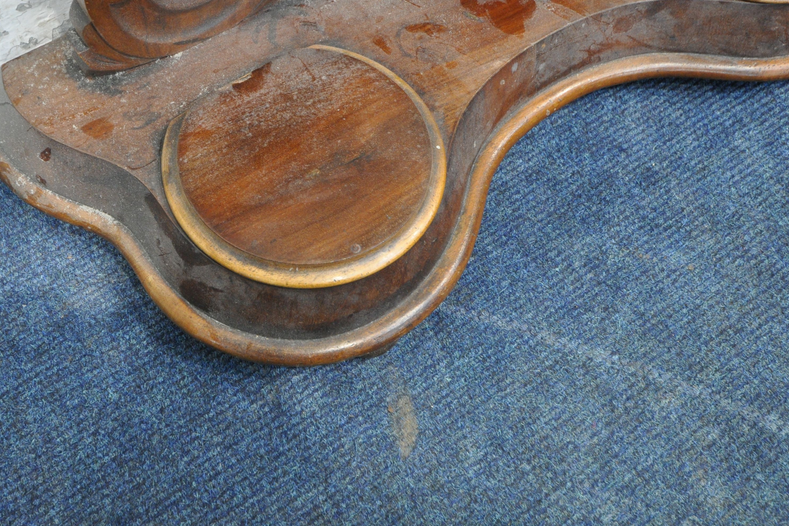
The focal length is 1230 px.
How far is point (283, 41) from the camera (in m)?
0.81
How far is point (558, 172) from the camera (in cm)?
90.4
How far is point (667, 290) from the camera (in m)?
0.86
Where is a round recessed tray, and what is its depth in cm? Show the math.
Position in the image: (307, 168)
Edge pixels: (164, 186), (445, 153)
Size in the image = √((445 - 164)² + (186 - 153)²) = 283 px
Actual size ≈ 17.0 cm
Distance = focal length × actual size / size in the image = 1230 × 17.0 / 283 = 73.9 cm
